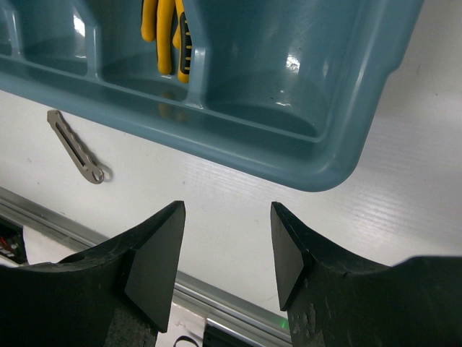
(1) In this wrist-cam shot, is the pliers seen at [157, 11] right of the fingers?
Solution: Nope
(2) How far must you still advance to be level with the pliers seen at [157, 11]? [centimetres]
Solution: 20.5 cm forward.
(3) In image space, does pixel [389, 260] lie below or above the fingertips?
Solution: Below.
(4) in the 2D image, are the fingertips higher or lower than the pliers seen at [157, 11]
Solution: Lower.
